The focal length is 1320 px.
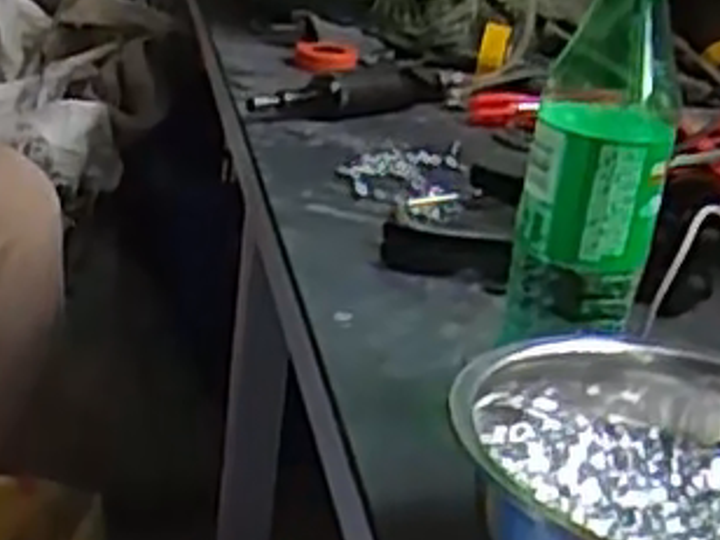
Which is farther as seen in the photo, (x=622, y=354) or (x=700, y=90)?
(x=700, y=90)

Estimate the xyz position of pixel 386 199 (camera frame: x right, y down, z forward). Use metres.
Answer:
(0.018, -0.049, 0.923)

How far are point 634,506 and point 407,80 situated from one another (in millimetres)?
633

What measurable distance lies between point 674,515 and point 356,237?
35.2 centimetres

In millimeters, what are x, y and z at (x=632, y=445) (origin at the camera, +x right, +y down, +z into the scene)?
(112, 73, 563)

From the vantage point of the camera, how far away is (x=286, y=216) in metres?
0.874

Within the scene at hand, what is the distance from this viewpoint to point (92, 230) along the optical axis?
4.880 ft

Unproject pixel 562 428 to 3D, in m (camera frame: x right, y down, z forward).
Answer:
(0.082, 0.065, 0.553)

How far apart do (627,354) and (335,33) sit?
0.779m

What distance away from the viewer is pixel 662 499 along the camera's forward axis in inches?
21.18

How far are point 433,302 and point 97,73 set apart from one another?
0.900 metres

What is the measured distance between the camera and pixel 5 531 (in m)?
1.162

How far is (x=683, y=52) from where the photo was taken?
3.772 ft

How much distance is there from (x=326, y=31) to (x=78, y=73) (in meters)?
0.398

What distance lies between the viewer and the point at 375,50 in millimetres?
1285

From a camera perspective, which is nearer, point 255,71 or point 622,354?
point 622,354

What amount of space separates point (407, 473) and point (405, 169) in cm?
40.9

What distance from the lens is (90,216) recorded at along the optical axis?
1.491 meters

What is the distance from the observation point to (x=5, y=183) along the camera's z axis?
1.122 metres

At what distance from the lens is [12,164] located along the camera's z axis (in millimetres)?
1158

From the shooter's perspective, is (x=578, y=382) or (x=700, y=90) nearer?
(x=578, y=382)
